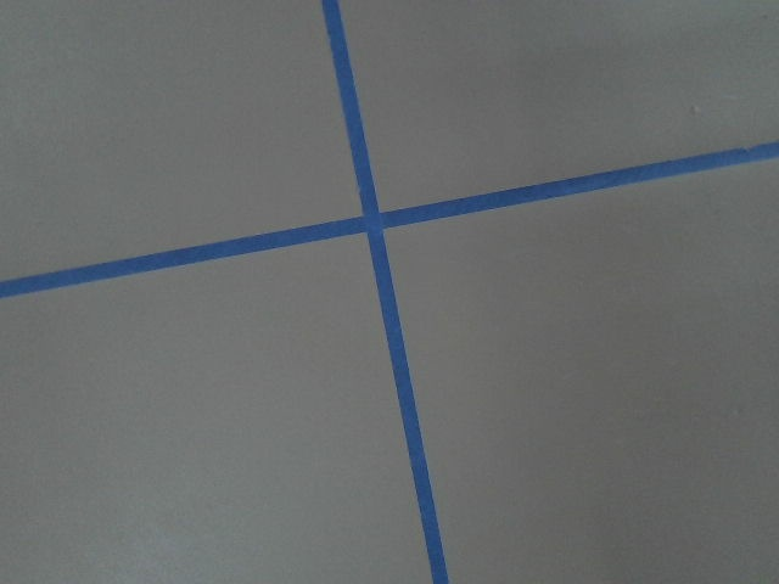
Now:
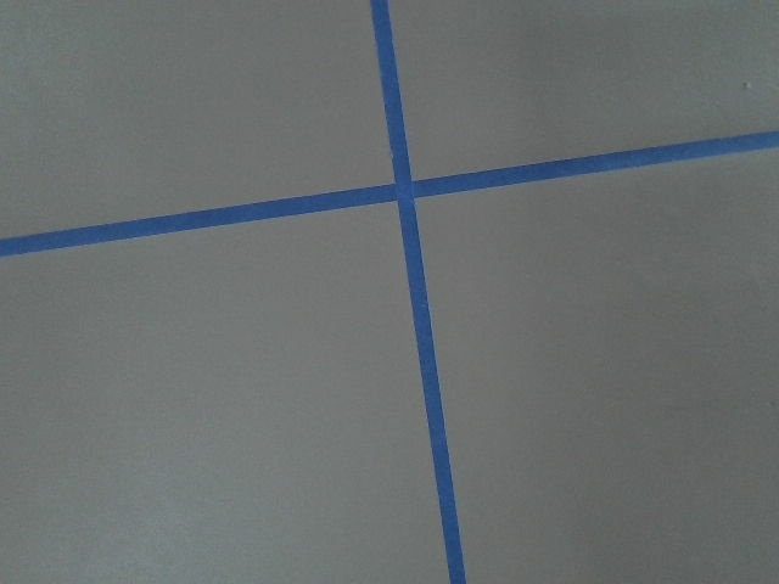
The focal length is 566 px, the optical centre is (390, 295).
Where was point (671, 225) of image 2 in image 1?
[629, 244]
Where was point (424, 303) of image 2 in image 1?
[396, 328]
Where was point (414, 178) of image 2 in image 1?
[381, 210]
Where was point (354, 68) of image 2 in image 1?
[320, 109]
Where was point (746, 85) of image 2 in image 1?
[694, 109]
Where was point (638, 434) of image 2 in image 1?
[609, 446]
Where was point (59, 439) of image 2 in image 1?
[51, 474]
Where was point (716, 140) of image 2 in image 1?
[668, 162]
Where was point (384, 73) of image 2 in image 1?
[348, 113]
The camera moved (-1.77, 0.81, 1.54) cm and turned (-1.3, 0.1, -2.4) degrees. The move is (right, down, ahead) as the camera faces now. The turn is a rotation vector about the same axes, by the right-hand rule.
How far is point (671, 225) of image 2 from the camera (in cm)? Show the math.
In image 1: (629, 244)
Lens distortion: small
Without the rotation = (629, 244) rotated by (1.3, -0.1, 2.4) degrees = (631, 241)
Shift in x = 631 - 671 = -40 px
Pixels from centre = 631 - 390 = 241 px
Depth = (focal length · move right - pixels from centre · move ahead) / shift = (566 · (-1.77) - 241 · 1.54) / (-40) = (-1001.82 - 371.14) / (-40) = -1372.96 / (-40) = 34.3 cm
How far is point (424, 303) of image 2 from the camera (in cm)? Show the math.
In image 1: (396, 328)
Lens distortion: small
Without the rotation = (396, 328) rotated by (1.3, -0.1, 2.4) degrees = (394, 315)
Shift in x = 394 - 424 = -30 px
Pixels from centre = 394 - 390 = 4 px
Depth = (focal length · move right - pixels from centre · move ahead) / shift = (566 · (-1.77) - 4 · 1.54) / (-30) = (-1001.82 - 6.16) / (-30) = -1007.98 / (-30) = 33.6 cm
